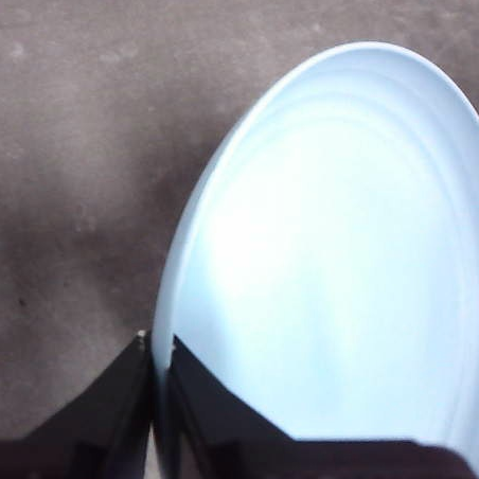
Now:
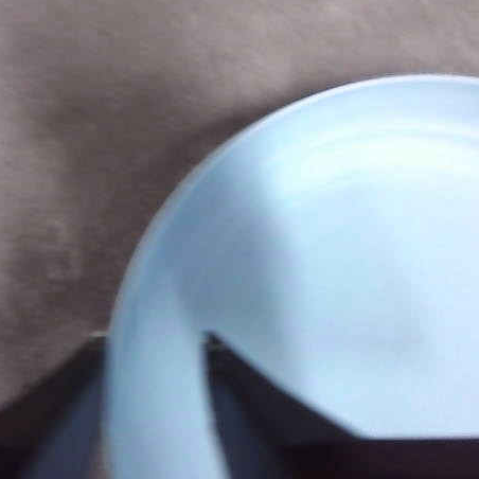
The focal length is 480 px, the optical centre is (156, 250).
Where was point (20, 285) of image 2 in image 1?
[57, 234]
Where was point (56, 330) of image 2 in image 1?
[78, 257]
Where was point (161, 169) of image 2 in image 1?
[134, 178]
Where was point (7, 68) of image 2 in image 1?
[48, 122]
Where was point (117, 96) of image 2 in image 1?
[109, 141]
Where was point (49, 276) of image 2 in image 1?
[73, 229]
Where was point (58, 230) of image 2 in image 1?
[78, 206]
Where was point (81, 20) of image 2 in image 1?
[89, 101]
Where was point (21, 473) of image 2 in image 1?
on the gripper
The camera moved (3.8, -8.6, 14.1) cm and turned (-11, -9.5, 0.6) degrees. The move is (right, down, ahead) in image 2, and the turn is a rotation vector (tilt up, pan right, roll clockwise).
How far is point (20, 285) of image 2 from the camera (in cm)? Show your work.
In image 1: (57, 234)
Lens distortion: small
Corrected for the turn = (57, 234) rotated by (11, 9.5, -0.6) degrees = (136, 142)
Parallax in y = 142 - 285 = -143 px
Pixels from centre = 142 - 250 = -108 px
Depth = (focal length · move down - pixels from centre · move ahead) / parallax = (480 · (-8.6) - (-108) · 14.1) / (-143) = (-4128 - (-1522.8)) / (-143) = -2605.2 / (-143) = 18.2 cm
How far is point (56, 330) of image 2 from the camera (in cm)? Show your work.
In image 1: (78, 257)
Lens distortion: small
Corrected for the turn = (78, 257) rotated by (11, 9.5, -0.6) degrees = (158, 165)
Parallax in y = 165 - 330 = -165 px
Pixels from centre = 165 - 250 = -85 px
Depth = (focal length · move down - pixels from centre · move ahead) / parallax = (480 · (-8.6) - (-85) · 14.1) / (-165) = (-4128 - (-1198.5)) / (-165) = -2929.5 / (-165) = 17.8 cm
